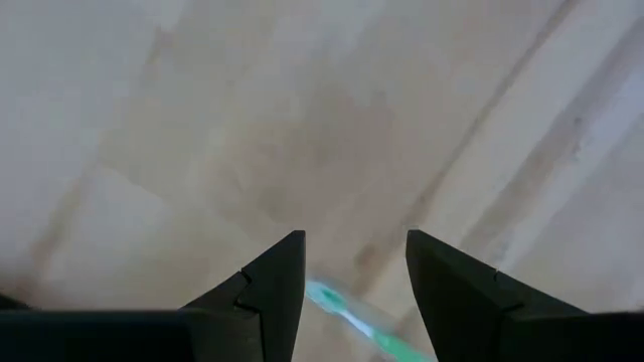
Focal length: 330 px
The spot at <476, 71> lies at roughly 0.204 m from the camera.
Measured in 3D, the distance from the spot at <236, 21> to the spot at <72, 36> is 0.093 m.
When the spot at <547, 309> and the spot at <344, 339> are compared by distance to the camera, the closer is the spot at <547, 309>.
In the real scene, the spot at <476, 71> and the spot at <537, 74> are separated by 0.041 m, point to point.
